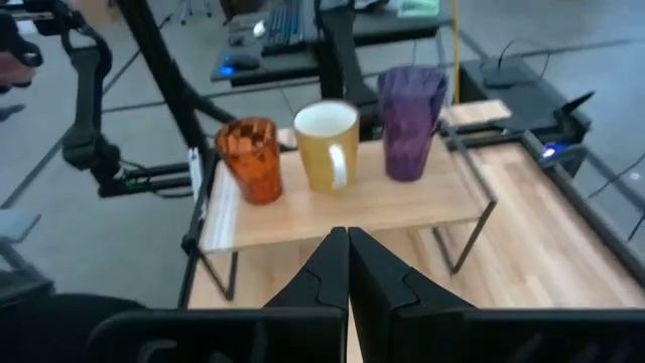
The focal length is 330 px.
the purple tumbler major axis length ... 174 mm.
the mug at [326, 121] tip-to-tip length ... 141 mm.
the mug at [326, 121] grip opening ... 83 mm.
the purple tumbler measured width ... 76 mm.
